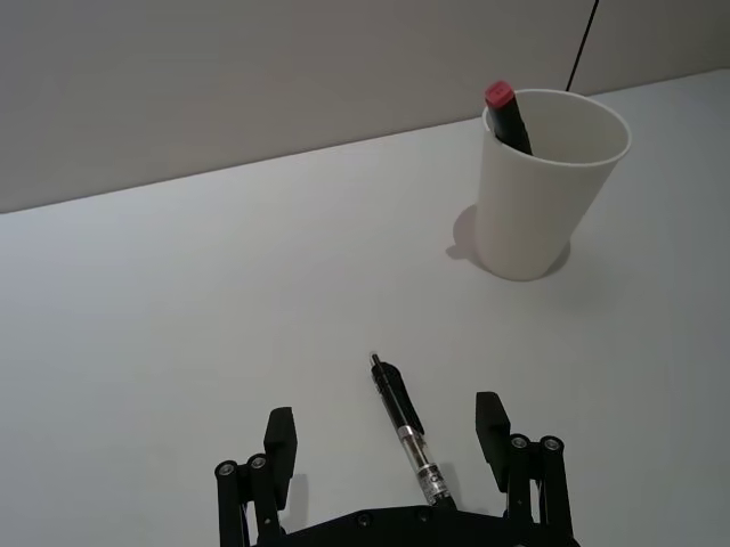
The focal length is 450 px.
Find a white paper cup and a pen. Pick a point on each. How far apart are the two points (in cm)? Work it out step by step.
White paper cup: pixel (536, 198), depth ≈ 26.2 cm
Pen: pixel (510, 131), depth ≈ 24.5 cm
Gap across the image ≈ 4.0 cm
Depth gap = 26.2 − 24.5 = 1.7 cm
Total distance = √(gap across the image² + depth gap²) = √(4.0² + 1.7²) = 4.3 cm
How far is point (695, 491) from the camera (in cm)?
24.2
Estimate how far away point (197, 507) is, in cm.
23.3
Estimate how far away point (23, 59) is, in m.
0.309
